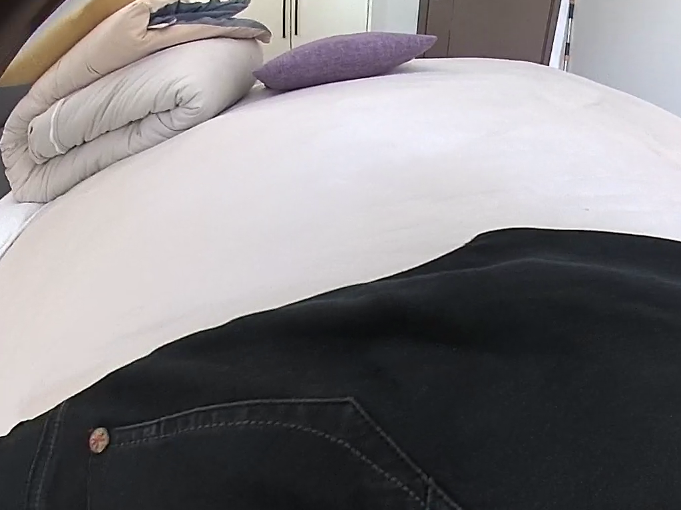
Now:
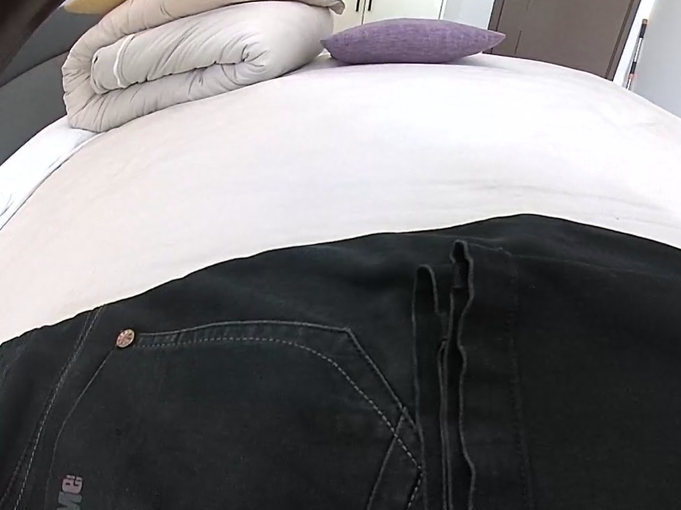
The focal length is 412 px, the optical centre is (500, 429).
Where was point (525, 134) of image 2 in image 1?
[476, 136]
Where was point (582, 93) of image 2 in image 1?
[525, 83]
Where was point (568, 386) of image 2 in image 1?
[578, 407]
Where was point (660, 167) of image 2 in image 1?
[617, 147]
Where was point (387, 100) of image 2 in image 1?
[329, 122]
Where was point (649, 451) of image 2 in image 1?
[669, 460]
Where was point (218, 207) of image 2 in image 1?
[176, 265]
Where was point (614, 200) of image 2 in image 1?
[580, 190]
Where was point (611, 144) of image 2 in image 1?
[564, 132]
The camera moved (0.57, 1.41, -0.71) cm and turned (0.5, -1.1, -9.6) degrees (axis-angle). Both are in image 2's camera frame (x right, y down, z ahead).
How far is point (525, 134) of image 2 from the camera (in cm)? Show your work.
Match in image 1: (476, 136)
Lens distortion: too large to triangulate
Depth ≈ 36.2 cm
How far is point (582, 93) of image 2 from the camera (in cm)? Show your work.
Match in image 1: (525, 83)
Lens distortion: too large to triangulate
Depth ≈ 61.0 cm
